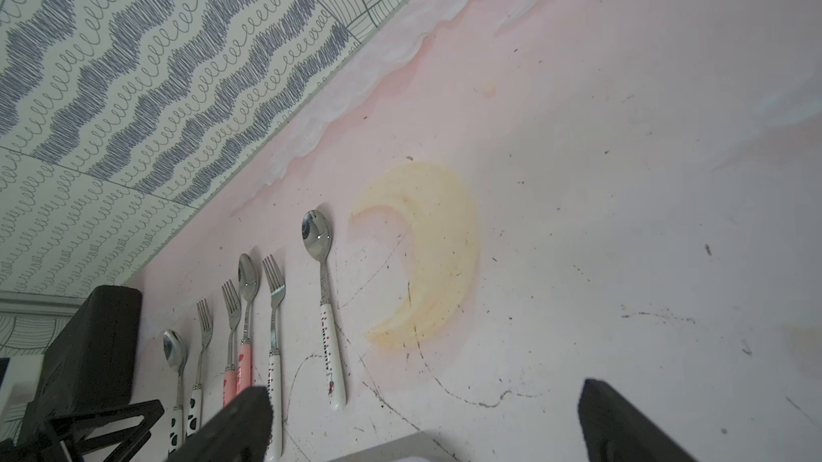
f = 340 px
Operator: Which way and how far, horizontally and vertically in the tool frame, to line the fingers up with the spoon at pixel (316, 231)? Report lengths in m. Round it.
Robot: left by 0.11 and down by 0.08
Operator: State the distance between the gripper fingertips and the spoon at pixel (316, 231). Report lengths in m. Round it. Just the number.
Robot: 0.27
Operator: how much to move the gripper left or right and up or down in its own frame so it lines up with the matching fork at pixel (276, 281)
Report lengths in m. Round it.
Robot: left by 0.16 and down by 0.15
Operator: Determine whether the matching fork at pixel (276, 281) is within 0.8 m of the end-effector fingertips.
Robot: yes
